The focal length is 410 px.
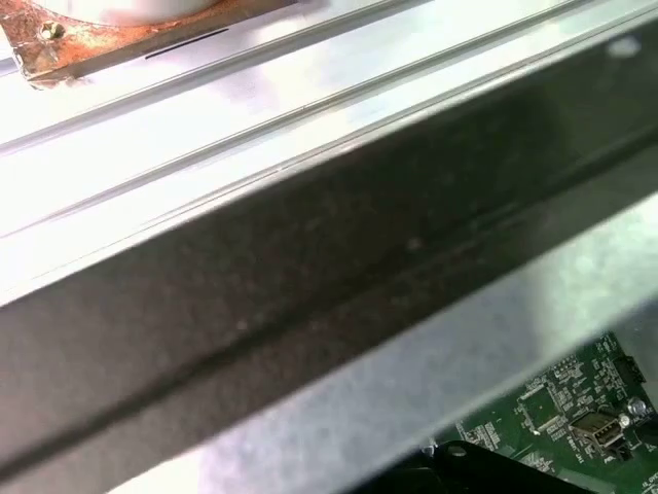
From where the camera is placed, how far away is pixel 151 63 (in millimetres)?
201

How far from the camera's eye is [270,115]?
0.21 meters

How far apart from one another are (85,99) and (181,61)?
0.05m

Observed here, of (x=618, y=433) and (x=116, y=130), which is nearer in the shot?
(x=618, y=433)

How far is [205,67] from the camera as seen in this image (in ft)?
0.67

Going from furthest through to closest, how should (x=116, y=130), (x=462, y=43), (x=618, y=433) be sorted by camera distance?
(x=462, y=43) → (x=116, y=130) → (x=618, y=433)

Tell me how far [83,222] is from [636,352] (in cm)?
27.8

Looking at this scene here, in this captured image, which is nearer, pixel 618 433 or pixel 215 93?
pixel 618 433

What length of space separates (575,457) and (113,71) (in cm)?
28.0

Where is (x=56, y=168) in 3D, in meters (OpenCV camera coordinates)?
(-0.126, -0.039, 0.188)

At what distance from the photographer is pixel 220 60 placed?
0.21 m

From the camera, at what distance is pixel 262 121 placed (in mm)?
206

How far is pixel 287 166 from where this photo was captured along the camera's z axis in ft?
0.67

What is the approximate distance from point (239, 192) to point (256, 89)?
2.19 inches

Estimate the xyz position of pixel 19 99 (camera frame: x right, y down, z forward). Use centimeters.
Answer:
(-14.4, -7.1, 18.9)

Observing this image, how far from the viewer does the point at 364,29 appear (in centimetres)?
22.1

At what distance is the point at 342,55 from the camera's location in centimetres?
21.7

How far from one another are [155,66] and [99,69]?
0.03 m

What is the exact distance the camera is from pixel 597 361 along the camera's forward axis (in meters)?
0.19

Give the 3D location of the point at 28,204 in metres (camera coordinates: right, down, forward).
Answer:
(-0.136, -0.021, 0.184)

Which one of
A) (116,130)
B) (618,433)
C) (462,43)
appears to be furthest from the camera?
(462,43)

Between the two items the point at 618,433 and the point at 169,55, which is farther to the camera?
the point at 169,55

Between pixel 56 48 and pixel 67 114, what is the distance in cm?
2.9
